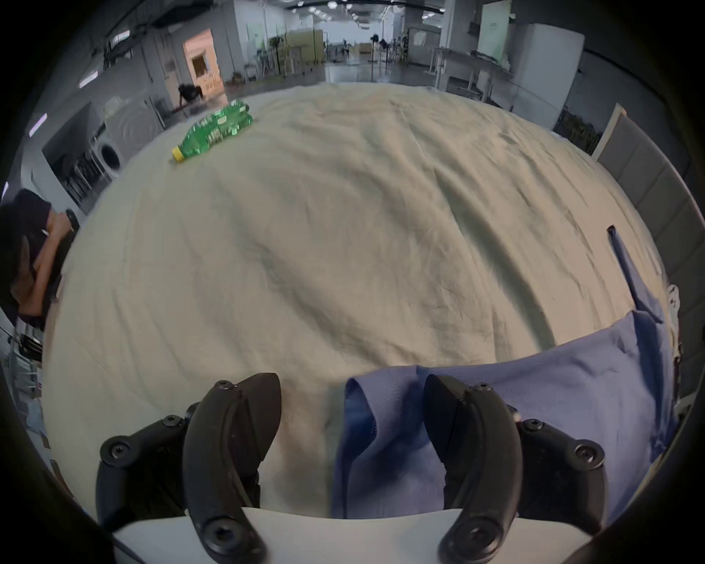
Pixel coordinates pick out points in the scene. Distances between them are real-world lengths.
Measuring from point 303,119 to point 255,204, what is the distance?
0.20m

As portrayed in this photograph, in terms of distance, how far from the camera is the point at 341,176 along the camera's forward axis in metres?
0.16

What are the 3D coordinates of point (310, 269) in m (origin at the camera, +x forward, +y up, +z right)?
(0.121, 0.008, -0.025)

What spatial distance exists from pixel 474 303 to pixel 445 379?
0.160 feet

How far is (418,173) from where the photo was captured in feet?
0.54

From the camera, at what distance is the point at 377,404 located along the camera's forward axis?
0.275ft

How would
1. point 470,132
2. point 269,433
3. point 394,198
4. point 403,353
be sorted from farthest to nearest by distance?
1. point 470,132
2. point 394,198
3. point 403,353
4. point 269,433

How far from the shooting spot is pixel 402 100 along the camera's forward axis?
29.2 centimetres

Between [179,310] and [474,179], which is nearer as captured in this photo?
[179,310]

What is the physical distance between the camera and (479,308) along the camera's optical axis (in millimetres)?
106

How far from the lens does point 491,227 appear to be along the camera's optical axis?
0.440 feet

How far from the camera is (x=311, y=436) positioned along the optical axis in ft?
0.26

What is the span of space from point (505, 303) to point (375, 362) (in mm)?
88

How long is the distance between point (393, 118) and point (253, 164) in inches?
8.05

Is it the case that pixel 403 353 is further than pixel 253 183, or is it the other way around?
pixel 253 183

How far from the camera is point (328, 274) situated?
0.12 metres

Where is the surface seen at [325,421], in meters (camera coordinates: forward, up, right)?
(0.084, -0.065, -0.013)

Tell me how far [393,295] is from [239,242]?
11.0 centimetres

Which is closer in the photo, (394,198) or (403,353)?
(403,353)

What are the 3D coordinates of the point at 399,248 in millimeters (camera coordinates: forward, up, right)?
(127, 22, 29)

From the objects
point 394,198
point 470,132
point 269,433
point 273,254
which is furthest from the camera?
point 470,132

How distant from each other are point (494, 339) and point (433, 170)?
0.504 ft

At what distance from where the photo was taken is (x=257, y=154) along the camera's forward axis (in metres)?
0.20
